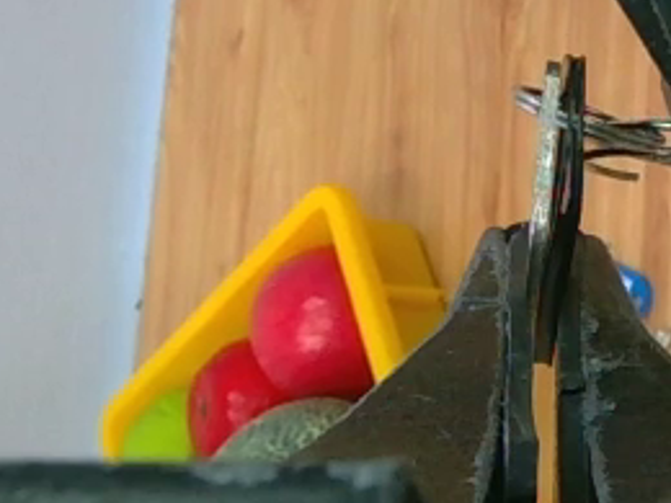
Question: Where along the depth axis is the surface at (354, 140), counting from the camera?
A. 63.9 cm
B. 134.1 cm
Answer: A. 63.9 cm

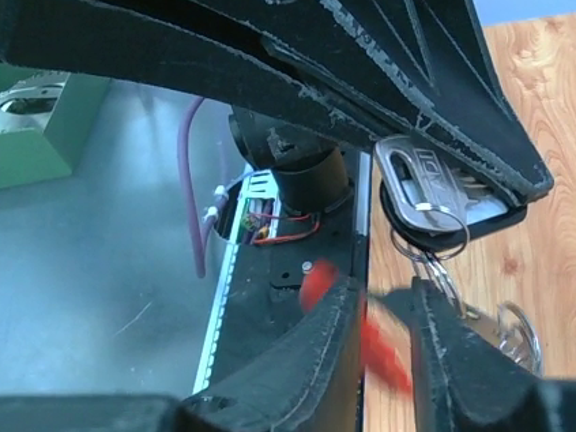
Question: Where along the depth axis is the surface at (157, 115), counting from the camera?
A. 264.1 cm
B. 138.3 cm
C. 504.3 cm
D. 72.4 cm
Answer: D. 72.4 cm

